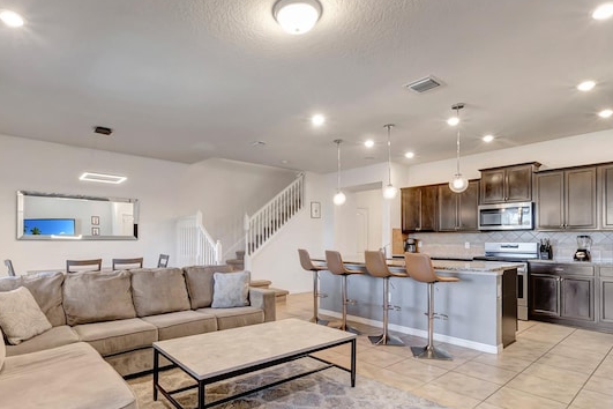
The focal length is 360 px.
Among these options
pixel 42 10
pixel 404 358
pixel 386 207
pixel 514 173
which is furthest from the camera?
pixel 386 207

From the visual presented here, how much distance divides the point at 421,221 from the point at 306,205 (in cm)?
253

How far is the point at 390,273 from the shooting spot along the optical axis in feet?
14.6

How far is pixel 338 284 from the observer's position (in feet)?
18.6

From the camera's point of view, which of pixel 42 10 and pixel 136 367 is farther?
pixel 136 367

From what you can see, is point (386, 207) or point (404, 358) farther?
point (386, 207)

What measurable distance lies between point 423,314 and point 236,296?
94.5 inches

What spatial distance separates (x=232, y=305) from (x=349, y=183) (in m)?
4.69

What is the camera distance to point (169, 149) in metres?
6.07

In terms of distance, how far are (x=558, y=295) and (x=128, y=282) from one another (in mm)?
5702

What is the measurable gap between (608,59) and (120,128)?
541 cm

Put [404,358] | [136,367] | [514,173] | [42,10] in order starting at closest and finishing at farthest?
[42,10] → [136,367] → [404,358] → [514,173]

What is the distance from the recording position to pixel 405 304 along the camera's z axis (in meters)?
4.84

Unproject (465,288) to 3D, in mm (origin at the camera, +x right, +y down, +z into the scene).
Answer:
(1854, 985, 4316)

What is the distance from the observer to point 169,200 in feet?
23.0

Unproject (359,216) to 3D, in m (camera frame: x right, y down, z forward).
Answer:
(1.37, 0.32, 9.48)

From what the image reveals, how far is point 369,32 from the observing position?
8.83 ft

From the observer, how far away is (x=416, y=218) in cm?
733

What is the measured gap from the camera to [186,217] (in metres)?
6.80

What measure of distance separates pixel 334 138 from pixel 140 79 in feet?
9.70

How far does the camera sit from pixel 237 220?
336 inches

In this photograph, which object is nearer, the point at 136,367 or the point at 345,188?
the point at 136,367

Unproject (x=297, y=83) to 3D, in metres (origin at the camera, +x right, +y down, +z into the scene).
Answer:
(-0.10, -1.18, 3.53)
